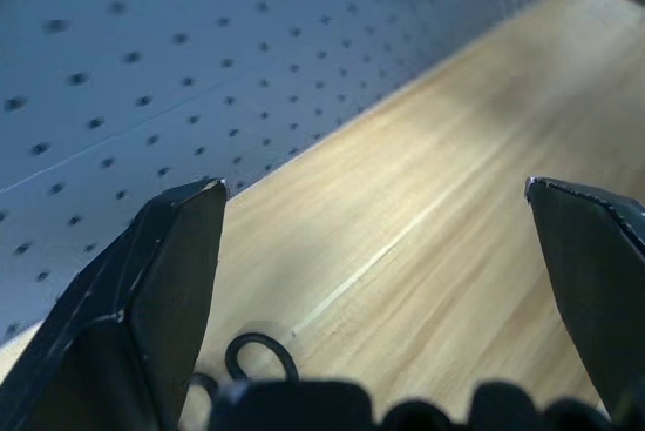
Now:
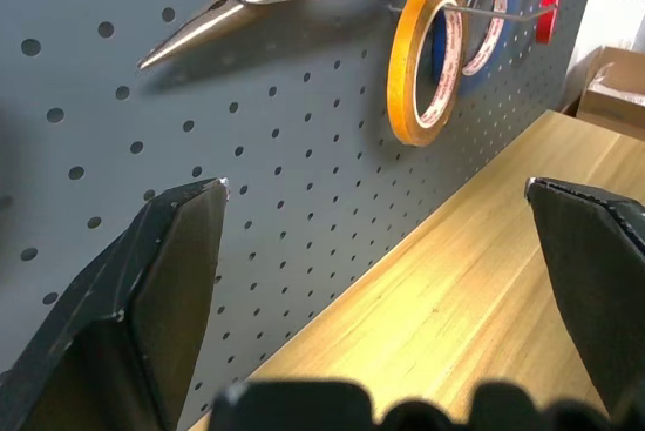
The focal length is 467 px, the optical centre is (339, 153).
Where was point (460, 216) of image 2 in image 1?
[473, 64]
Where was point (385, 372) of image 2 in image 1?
[389, 190]
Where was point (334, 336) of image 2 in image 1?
[340, 156]
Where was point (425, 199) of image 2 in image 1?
[440, 39]
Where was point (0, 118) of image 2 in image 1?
out of view
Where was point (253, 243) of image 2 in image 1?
[266, 31]
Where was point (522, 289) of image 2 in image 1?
[530, 132]
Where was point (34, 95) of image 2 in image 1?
out of view
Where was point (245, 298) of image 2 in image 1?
[255, 95]
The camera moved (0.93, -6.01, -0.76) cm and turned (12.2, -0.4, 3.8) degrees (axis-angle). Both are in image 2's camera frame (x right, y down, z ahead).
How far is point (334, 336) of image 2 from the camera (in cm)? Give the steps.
Same point in image 1: (340, 156)
Lens distortion: small
Corrected for the turn = (340, 156) rotated by (-12.2, 0.4, -3.8) degrees = (347, 257)
Disparity in y = 257 - 336 = -79 px
Pixels from centre = 257 - 153 = 104 px
Depth = (focal length * move down - pixels from centre * move ahead) / disparity = (467 * (-6.01) - 104 * (-0.76)) / (-79) = (-2806.67 - (-79.04)) / (-79) = -2727.63 / (-79) = 34.5 cm
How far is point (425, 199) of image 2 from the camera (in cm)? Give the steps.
Same point in image 1: (440, 39)
Lens distortion: small
Corrected for the turn = (440, 39) rotated by (-12.2, 0.4, -3.8) degrees = (436, 134)
Disparity in y = 134 - 199 = -65 px
Pixels from centre = 134 - 153 = -19 px
Depth = (focal length * move down - pixels from centre * move ahead) / disparity = (467 * (-6.01) - (-19) * (-0.76)) / (-65) = (-2806.67 - 14.44) / (-65) = -2821.11 / (-65) = 43.4 cm
